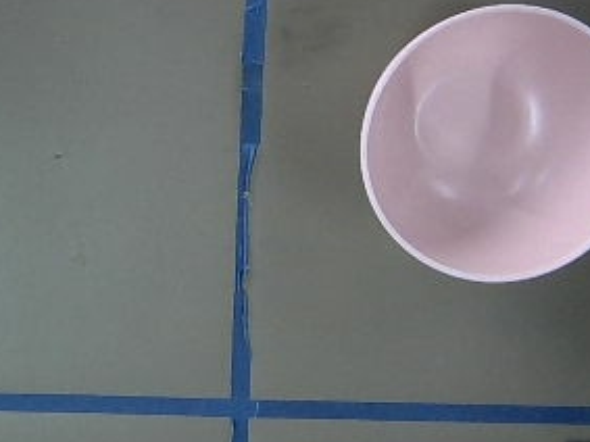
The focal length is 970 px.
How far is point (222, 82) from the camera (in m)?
0.456
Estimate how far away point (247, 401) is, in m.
0.487
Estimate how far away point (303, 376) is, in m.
0.484
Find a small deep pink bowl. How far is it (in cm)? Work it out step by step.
Location: (503, 128)
Opposite edges: (503, 5), (503, 280)
Size in pixels = 280 - 5 = 275 px
Actual size ≈ 12.1 cm
Depth = focal length · actual size / size in pixels = 970 · 12.1 / 275 = 42.7 cm
